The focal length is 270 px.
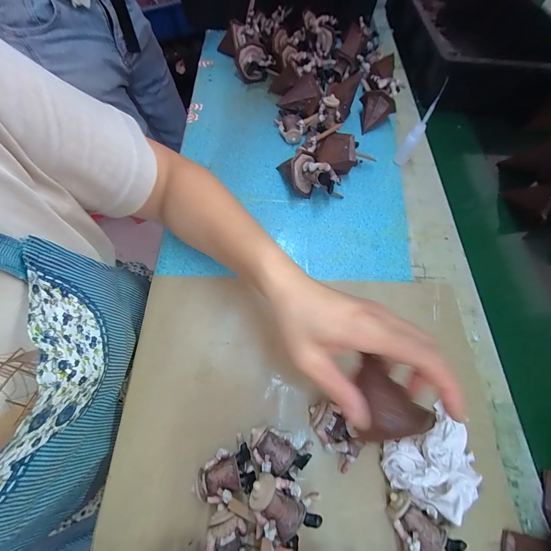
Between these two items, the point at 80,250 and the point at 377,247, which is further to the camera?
the point at 377,247

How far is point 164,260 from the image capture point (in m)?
0.367

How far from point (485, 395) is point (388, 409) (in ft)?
0.688

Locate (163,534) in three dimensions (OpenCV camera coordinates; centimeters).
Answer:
(-10.4, 24.1, 25.0)

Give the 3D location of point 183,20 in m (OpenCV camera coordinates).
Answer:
(-0.360, -0.994, 1.049)

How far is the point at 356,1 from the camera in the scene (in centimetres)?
60.7

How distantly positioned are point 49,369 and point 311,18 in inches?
29.80

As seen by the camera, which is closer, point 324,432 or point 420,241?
point 324,432

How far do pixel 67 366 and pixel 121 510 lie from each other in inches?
7.11

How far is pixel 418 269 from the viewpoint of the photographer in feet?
1.254

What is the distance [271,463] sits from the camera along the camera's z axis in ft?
0.839

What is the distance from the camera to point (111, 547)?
0.811 feet

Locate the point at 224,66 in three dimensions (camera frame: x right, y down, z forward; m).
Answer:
(-0.109, -0.446, 0.573)

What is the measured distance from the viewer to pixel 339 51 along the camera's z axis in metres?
0.529

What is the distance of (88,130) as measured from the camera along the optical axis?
20.8 centimetres

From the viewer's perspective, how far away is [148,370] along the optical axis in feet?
1.009

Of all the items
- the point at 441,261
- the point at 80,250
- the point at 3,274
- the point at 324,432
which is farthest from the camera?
the point at 441,261

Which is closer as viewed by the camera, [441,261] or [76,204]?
[76,204]

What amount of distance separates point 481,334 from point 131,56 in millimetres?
825

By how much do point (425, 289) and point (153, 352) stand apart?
0.358 metres

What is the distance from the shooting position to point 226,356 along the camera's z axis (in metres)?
0.317

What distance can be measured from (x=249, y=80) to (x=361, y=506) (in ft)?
2.252

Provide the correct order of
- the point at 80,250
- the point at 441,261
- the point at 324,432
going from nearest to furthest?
the point at 80,250
the point at 324,432
the point at 441,261
